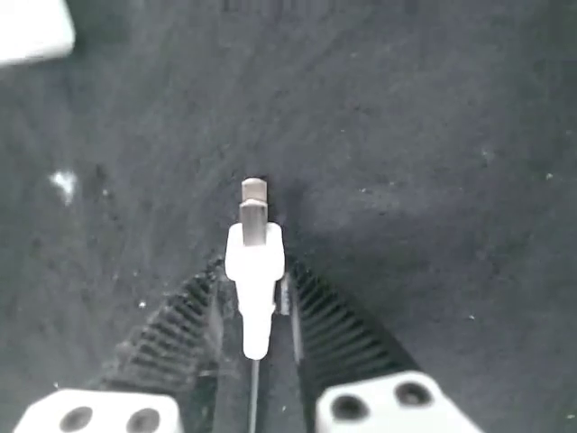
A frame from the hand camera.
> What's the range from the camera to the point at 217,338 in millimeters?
98
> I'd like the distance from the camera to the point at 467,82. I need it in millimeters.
103
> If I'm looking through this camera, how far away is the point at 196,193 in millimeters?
111
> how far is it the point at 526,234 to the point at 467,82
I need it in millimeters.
48
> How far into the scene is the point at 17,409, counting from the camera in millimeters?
137
